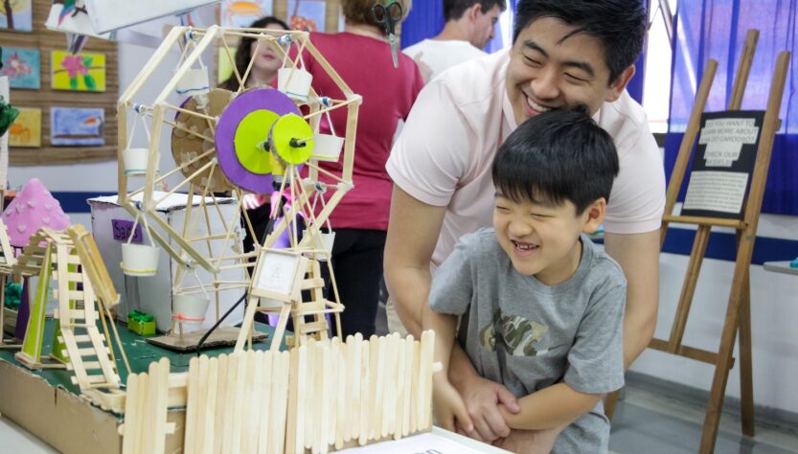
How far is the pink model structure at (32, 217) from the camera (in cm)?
129.2
